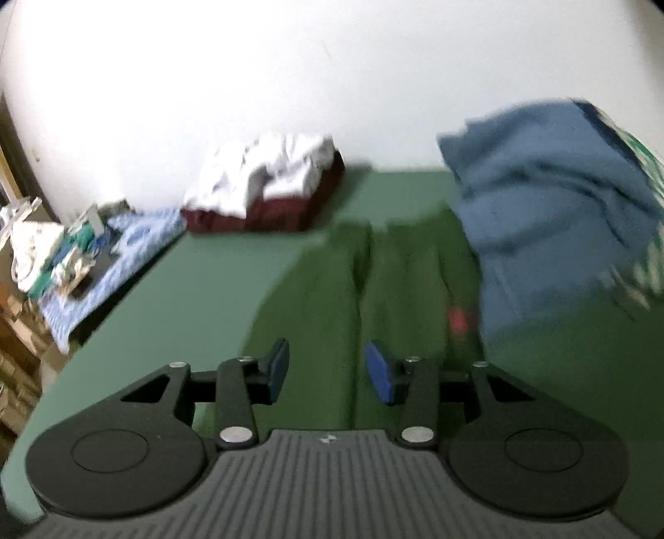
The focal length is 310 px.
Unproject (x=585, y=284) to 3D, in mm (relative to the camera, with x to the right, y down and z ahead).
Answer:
(225, 11, 201)

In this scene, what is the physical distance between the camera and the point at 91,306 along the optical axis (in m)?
0.473

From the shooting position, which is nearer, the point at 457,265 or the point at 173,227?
the point at 457,265

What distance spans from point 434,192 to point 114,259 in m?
0.675

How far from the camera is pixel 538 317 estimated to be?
8.13 inches

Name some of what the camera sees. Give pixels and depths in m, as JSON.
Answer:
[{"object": "blue patterned cloth", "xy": [142, 238], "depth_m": 0.623}, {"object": "sweater", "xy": [399, 282], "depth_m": 0.268}]

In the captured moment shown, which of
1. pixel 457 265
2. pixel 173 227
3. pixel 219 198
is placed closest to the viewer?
pixel 457 265

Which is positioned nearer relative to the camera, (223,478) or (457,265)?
(223,478)

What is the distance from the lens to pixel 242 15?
1.281 feet

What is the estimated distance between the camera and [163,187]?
2.515 feet

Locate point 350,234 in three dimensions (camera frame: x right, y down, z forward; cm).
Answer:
(2.5, -4.4, 35.5)

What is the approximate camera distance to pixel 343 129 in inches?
19.72

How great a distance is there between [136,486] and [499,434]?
0.071m

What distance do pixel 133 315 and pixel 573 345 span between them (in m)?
0.519

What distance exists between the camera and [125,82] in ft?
1.812

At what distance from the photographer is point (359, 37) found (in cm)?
37.6

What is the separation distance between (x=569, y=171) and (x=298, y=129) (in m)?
0.456

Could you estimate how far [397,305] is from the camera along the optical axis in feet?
0.818
